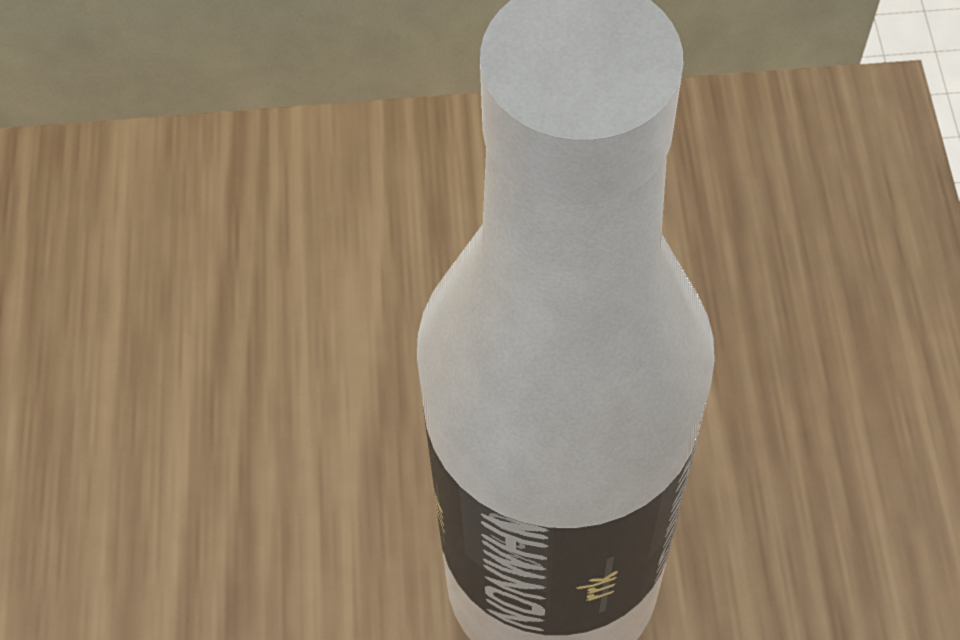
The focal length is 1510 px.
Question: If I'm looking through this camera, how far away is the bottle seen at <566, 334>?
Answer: The camera is 264 millimeters from the bottle seen at <566, 334>.

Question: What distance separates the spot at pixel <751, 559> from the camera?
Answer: I'd estimate 426 millimeters.

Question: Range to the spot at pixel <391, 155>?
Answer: 495 millimeters or so.

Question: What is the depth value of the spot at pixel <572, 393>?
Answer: I'd say 273 millimeters.

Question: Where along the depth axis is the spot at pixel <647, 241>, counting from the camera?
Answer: Roughly 250 millimeters from the viewpoint.

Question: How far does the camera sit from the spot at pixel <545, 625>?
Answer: Its depth is about 369 millimeters.

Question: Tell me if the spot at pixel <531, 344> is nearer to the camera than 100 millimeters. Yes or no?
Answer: no

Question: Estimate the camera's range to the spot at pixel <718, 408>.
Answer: The depth is 448 millimeters.

